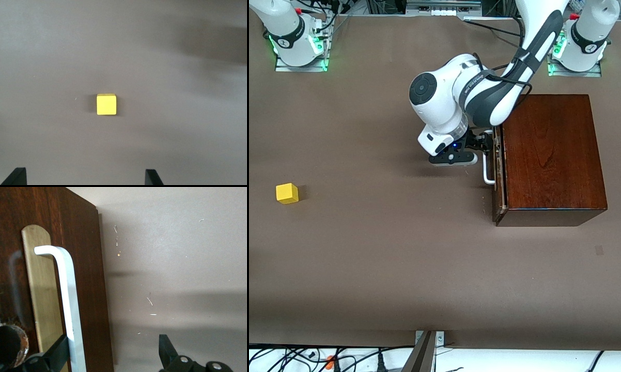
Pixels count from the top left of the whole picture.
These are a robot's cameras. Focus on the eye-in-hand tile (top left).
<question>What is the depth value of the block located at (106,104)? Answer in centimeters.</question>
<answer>51.8 cm, roughly.</answer>
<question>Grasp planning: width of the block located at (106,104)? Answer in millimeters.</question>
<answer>Best guess: 53 mm.</answer>
